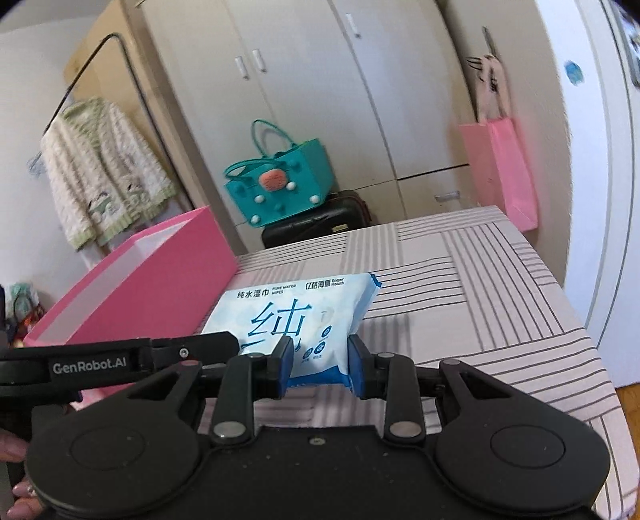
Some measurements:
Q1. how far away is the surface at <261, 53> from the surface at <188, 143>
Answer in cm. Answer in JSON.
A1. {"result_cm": 58.3}

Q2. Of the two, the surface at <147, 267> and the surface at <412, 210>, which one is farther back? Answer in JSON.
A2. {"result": "surface at <412, 210>"}

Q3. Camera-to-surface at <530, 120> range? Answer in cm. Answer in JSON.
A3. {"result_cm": 43.2}

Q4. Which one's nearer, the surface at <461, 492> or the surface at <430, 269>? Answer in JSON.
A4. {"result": "surface at <461, 492>"}

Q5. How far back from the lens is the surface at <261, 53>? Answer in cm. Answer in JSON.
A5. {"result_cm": 84.4}

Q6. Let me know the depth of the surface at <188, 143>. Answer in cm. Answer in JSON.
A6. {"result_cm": 122.1}

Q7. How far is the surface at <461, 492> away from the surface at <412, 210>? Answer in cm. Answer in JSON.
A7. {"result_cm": 115.4}

